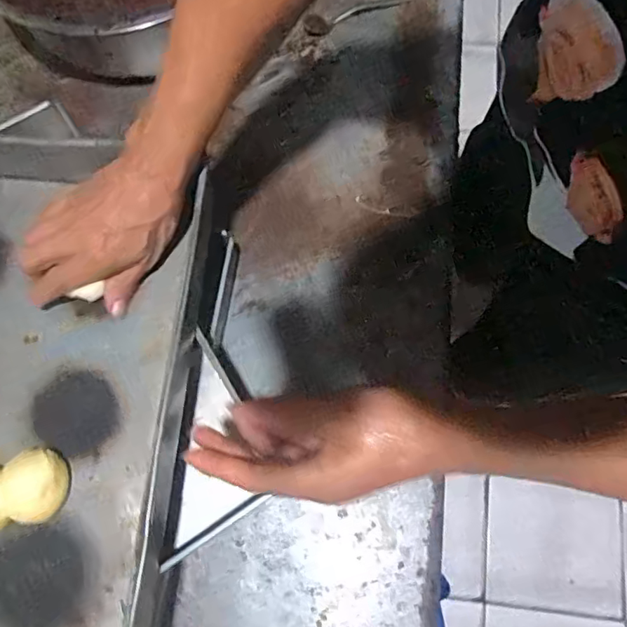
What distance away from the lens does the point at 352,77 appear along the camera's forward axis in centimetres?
69.5

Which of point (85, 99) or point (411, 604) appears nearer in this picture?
point (411, 604)

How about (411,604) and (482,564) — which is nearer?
(411,604)

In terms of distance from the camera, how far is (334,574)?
0.52 m

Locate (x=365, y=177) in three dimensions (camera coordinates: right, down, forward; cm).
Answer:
(6.2, -16.2, 65.0)

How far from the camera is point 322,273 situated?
61.5 centimetres

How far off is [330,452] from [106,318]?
0.867ft

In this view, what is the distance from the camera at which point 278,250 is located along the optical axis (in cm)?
61.7

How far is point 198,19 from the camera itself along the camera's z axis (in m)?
0.35

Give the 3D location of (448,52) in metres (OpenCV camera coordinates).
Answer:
(0.174, -0.336, 0.705)

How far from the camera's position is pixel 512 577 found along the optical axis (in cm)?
118.4

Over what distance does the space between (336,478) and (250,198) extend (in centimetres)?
40.6

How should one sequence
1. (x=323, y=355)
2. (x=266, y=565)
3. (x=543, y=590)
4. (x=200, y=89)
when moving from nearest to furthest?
(x=200, y=89), (x=266, y=565), (x=323, y=355), (x=543, y=590)

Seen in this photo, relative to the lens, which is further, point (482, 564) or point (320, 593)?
point (482, 564)

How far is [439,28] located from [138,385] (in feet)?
1.98

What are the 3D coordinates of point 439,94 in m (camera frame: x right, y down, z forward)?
(0.157, -0.273, 0.681)

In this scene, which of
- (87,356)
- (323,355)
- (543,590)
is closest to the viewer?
(87,356)

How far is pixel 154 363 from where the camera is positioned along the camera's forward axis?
0.46m

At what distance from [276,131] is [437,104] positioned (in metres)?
0.20

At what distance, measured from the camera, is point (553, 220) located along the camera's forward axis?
1.220 feet

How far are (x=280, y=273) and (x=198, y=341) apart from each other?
0.18 metres

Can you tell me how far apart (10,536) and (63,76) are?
0.56 meters

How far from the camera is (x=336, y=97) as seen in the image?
687 mm
